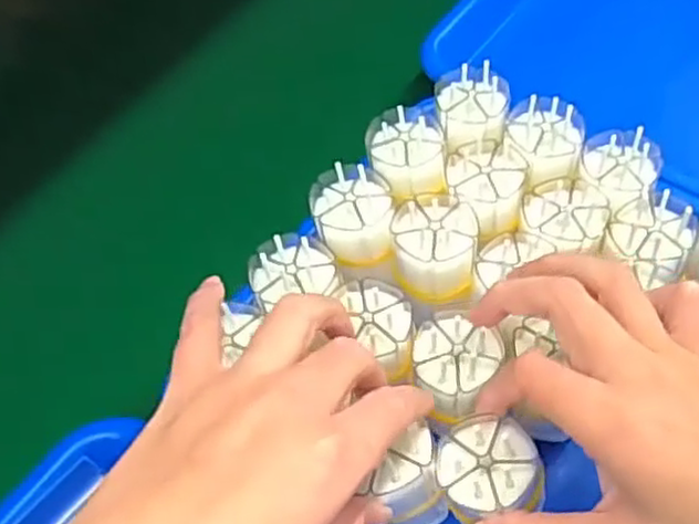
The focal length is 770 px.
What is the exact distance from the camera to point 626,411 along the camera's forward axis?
241 millimetres

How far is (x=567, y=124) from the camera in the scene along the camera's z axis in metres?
0.381

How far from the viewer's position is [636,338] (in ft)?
0.867

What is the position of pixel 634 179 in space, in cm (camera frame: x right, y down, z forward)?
(13.5, -3.8, 35.8)

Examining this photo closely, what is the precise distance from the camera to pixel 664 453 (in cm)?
23.5

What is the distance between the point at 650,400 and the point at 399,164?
7.13 inches

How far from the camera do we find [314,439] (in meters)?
0.215

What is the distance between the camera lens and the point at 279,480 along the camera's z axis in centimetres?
20.9

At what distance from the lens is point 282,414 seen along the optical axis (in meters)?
0.225

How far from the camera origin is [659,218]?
34.4cm

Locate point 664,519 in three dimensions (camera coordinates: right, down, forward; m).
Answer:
(0.105, 0.085, 0.236)

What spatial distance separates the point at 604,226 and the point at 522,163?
0.170 feet

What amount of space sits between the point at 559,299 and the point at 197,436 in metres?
0.132

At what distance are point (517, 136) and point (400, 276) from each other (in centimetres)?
9.1

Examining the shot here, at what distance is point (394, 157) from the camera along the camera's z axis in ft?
1.260

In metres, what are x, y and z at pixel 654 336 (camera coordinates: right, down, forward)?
(0.111, 0.027, 0.266)
